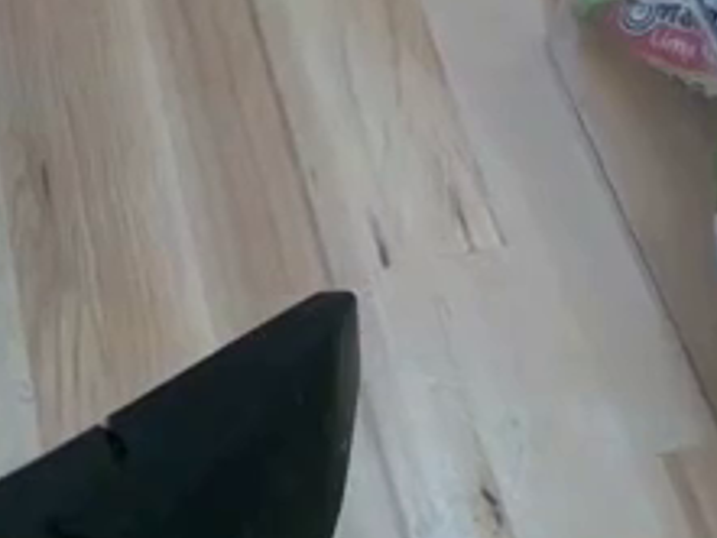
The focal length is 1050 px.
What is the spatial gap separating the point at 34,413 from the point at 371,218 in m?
0.10

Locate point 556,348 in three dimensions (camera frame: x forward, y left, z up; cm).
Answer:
(30.1, -5.7, -2.3)

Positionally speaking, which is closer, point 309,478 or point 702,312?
point 309,478

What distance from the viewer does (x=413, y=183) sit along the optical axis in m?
0.31

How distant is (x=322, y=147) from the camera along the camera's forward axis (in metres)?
0.31

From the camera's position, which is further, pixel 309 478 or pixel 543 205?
pixel 543 205

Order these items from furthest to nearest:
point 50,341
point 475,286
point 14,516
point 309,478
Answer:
1. point 475,286
2. point 50,341
3. point 309,478
4. point 14,516

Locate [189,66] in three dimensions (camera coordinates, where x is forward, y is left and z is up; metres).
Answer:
(0.315, 0.048, 0.060)

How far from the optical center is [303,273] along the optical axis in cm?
29.5

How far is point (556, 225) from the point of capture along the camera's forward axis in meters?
0.32

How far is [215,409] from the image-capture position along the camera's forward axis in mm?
81

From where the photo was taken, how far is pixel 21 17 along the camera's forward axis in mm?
310

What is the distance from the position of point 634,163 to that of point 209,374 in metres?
0.27

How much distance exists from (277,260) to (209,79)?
61mm

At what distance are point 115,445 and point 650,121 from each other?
0.966ft

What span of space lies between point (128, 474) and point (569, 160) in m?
0.28

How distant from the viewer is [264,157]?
1.010ft

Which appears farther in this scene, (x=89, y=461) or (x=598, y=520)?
(x=598, y=520)

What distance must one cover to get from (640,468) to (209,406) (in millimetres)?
232

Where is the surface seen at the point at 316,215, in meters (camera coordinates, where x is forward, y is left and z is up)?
(0.303, 0.011, 0.015)

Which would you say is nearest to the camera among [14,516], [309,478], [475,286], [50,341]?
[14,516]

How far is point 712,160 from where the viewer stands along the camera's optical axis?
0.34 meters

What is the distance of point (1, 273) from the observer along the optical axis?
0.28 meters
